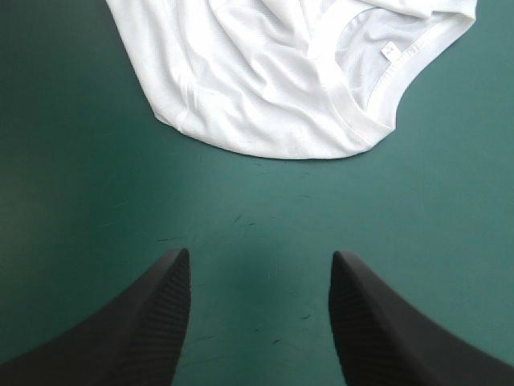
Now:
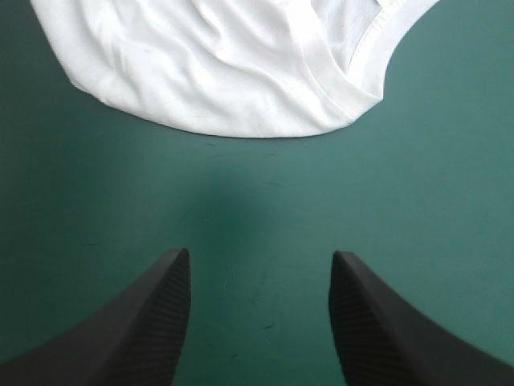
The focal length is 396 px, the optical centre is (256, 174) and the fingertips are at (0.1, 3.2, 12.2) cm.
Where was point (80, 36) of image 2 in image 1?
[165, 83]
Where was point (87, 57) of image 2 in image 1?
[169, 98]
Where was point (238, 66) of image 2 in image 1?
[280, 105]
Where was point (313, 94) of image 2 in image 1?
[338, 126]
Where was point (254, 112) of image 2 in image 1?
[292, 139]
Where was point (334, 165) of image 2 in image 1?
[357, 181]
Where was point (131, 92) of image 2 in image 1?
[200, 123]
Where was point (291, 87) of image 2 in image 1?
[321, 120]
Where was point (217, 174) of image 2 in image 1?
[262, 187]
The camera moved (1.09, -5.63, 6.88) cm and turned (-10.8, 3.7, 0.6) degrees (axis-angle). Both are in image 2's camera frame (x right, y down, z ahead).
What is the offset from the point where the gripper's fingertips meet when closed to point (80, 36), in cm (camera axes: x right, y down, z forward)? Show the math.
Same point in image 1: (165, 83)
Lens distortion: small
Without the rotation = (165, 83) rotated by (10.8, -3.7, -0.6) degrees = (129, -1)
Disparity in x = 129 − 80 = 49 px
Pixels from centre = 129 − 256 = -127 px
Depth = (focal length × move right − pixels from centre × move ahead) / disparity = (396 × 1.09 − (-127) × 6.88) / 49 = (431.64 − (-873.76)) / 49 = 1305.4 / 49 = 26.6 cm
Right of the camera ≈ -11.7 cm
Down from the camera ≈ -9.2 cm
From the fingertips = (right, down, depth) − fingertips = (-11.7, -9.2, 26.6) − (0.1, 3.2, 12.2) = (-11.8, -12.4, 14.4) cm
Between the fingers? no
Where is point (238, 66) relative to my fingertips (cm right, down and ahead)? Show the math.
Same point in image 1: (280, 105)
Lens distortion: small
Without the rotation = (280, 105) rotated by (10.8, -3.7, -0.6) degrees = (254, 25)
Disparity in y = 25 − 66 = -41 px
Pixels from centre = 25 − 174 = -149 px
Depth = (focal length × move down − pixels from centre × move ahead) / disparity = (396 × (-5.63) − (-149) × 6.88) / (-41) = (-2229.48 − (-1025.12)) / (-41) = -1204.36 / (-41) = 29.4 cm
Right of the camera = (x − centre x) × depth / focal length = (238 − 256) × 29.4 / 396 = -1.3 cm
Down from the camera = (y − centre y) × depth / focal length = (66 − 174) × 29.4 / 396 = -8.0 cm
From the fingertips = (right, down, depth) − fingertips = (-1.3, -8.0, 29.4) − (0.1, 3.2, 12.2) = (-1.4, -11.2, 17.2) cm
Between the fingers? no
